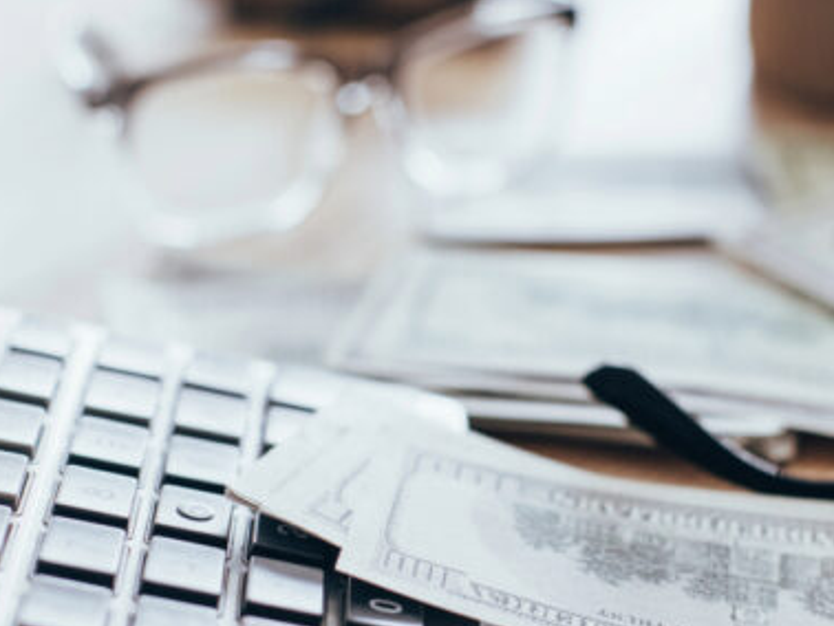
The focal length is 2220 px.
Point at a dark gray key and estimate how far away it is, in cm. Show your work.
Location: (62, 616)
Edges: (18, 609), (104, 622)
Apparent span = sqrt((104 - 18)^2 + (622 - 609)^2) = 87 px
Actual span: about 1.2 cm
Depth = focal length * actual span / apparent span = 2220 * 1.2 / 87 = 30.6 cm
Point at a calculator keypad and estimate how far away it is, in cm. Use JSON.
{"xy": [157, 536], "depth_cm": 34.1}
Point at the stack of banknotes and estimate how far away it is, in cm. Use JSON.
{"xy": [671, 340], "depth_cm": 44.8}
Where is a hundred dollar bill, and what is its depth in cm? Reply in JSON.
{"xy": [709, 569], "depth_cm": 36.9}
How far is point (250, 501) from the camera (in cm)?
34.8
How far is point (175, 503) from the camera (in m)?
0.348
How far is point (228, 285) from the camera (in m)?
0.473
